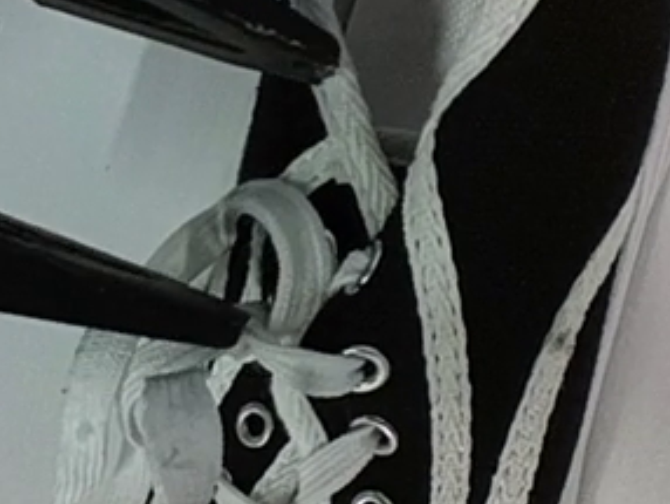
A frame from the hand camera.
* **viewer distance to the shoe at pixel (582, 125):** 0.11 metres
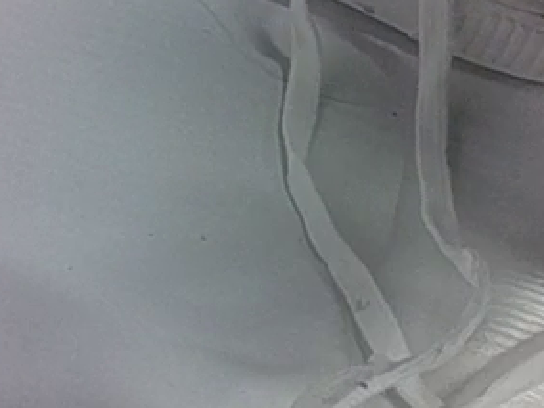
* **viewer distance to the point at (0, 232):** 0.19 metres
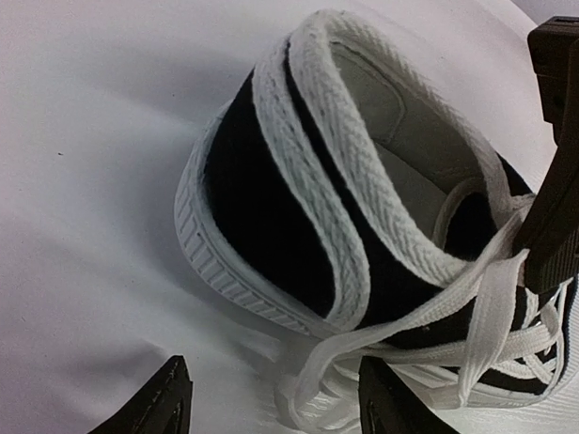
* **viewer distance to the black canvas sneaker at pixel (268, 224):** 0.07 metres
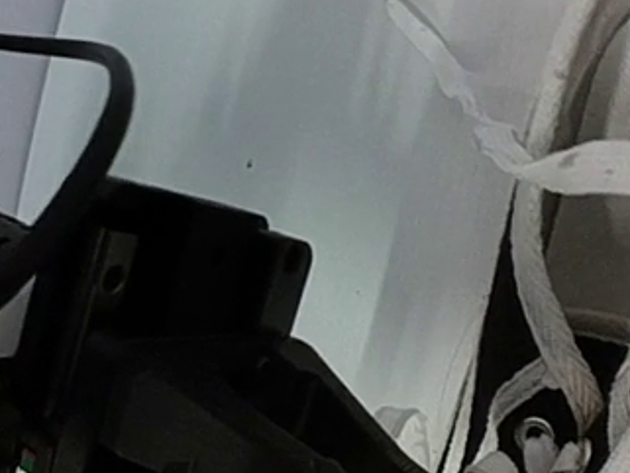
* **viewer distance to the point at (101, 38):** 0.48 metres
